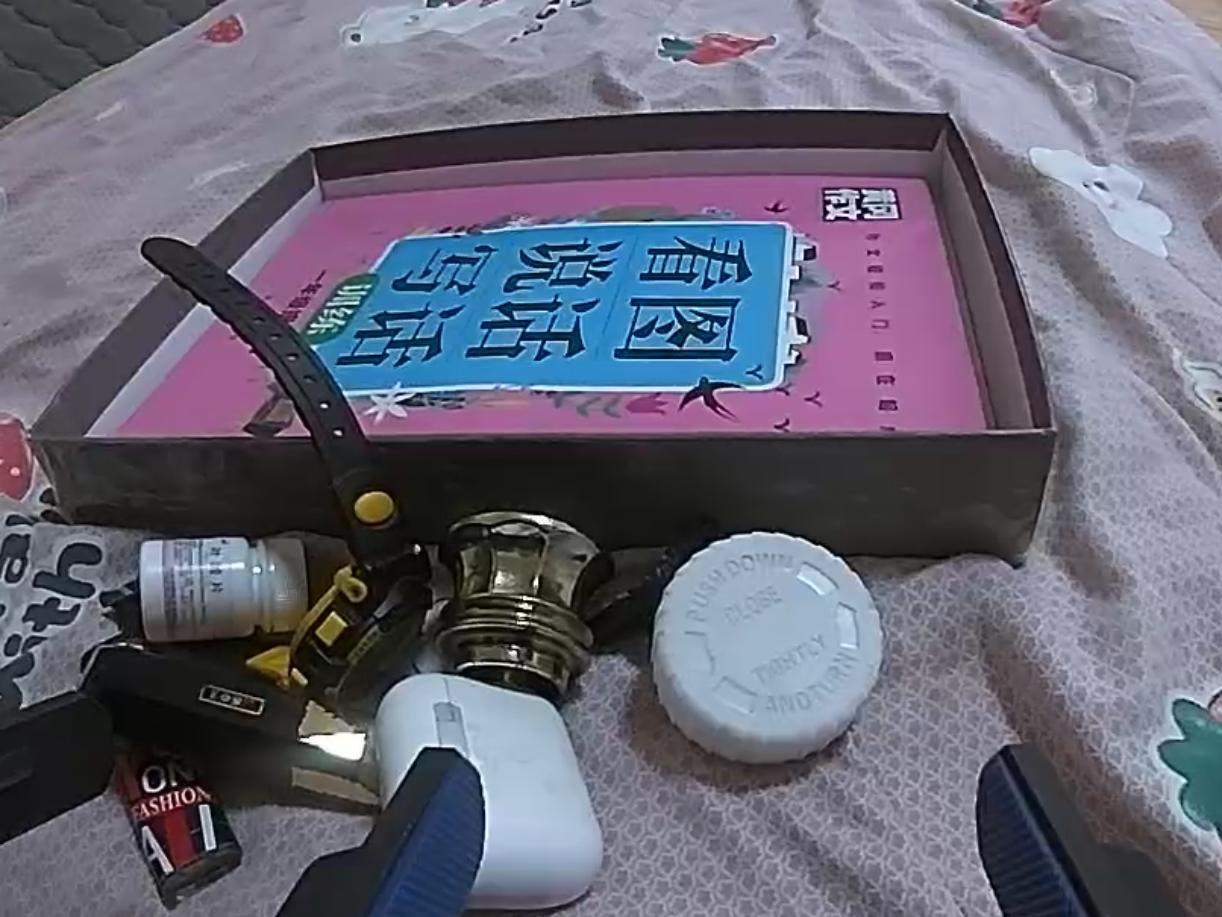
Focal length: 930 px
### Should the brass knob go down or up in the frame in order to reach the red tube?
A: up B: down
B

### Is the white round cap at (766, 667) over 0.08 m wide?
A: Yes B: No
B

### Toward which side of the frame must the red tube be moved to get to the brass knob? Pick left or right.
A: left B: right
B

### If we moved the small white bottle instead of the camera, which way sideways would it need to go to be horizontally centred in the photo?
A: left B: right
B

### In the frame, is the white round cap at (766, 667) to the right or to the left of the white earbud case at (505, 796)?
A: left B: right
B

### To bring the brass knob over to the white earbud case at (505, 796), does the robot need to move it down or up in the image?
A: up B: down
B

